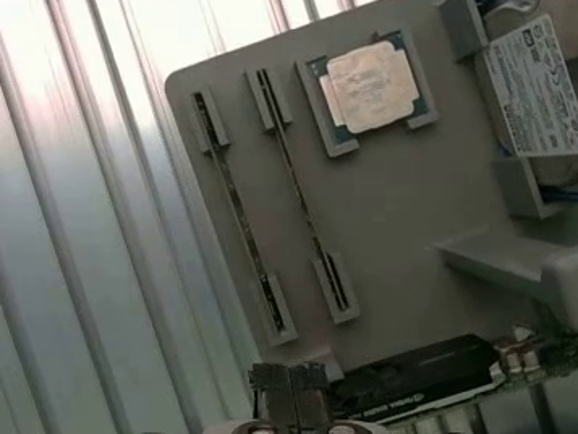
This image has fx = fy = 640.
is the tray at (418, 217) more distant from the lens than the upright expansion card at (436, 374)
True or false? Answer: true
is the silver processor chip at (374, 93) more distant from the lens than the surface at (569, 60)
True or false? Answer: true
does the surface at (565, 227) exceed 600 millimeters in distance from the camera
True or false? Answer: false
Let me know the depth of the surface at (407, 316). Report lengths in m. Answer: Around 0.368 meters.
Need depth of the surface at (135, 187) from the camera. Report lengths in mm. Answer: Close to 361 millimeters.
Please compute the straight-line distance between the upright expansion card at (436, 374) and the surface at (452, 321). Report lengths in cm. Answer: They're about 7.0 centimeters apart.
